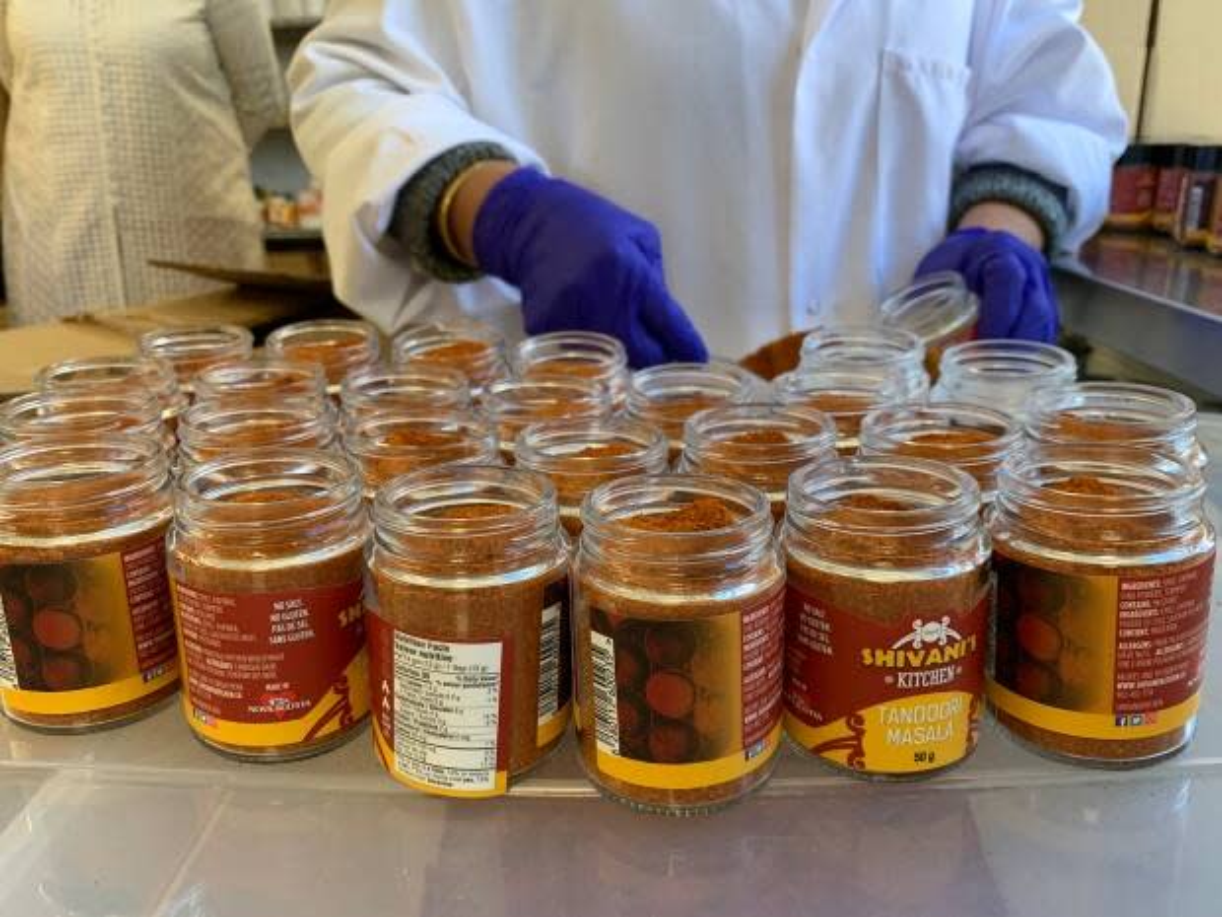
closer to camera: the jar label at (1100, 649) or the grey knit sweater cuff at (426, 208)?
the jar label
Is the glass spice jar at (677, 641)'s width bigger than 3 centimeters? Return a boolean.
true
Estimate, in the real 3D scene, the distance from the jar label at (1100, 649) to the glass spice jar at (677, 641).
roughly 12.9 centimeters
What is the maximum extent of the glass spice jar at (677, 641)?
roughly 9.9 centimeters
